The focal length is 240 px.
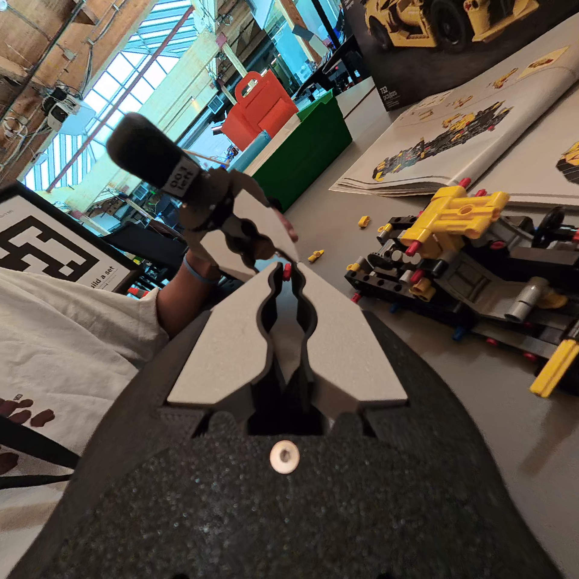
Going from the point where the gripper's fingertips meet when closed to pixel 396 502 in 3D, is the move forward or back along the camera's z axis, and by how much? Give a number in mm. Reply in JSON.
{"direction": "back", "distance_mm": 109}

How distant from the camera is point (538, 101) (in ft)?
0.656

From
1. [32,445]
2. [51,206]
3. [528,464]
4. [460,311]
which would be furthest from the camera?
[51,206]

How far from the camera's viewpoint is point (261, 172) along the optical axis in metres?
0.481

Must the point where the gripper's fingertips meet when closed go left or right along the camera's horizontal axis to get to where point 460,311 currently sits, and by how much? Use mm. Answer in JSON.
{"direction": "right", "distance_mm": 97}

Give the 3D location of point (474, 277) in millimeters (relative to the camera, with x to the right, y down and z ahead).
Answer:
(106, -7, 139)

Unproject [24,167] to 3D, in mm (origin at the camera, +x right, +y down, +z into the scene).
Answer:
(-4300, -1973, 3938)

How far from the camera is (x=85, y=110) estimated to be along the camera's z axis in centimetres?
365.3

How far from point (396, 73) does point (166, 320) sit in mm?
578

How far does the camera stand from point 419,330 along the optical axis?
0.171 metres

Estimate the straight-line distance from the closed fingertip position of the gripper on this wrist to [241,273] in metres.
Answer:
0.076

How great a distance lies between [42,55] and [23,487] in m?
5.691

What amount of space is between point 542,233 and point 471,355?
7.1 cm

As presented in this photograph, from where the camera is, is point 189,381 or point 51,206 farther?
point 51,206

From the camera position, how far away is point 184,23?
15.861ft

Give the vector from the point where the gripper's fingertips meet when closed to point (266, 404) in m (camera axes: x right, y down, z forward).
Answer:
(-0.018, 0.110, 0.047)

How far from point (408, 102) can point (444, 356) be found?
0.481 meters

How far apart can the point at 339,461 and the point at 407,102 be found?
1.865ft

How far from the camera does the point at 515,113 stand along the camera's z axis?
20.6cm

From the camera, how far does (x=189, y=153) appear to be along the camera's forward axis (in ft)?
12.911

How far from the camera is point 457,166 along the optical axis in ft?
0.721

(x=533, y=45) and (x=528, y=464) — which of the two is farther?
(x=533, y=45)

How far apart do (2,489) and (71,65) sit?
5.712 m

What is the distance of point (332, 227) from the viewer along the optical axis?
350mm

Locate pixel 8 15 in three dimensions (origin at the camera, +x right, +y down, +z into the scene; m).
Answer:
(-3.230, -3.157, 2.796)

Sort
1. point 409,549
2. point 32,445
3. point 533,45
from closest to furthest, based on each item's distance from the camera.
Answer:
1. point 409,549
2. point 32,445
3. point 533,45

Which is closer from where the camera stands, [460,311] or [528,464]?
[528,464]
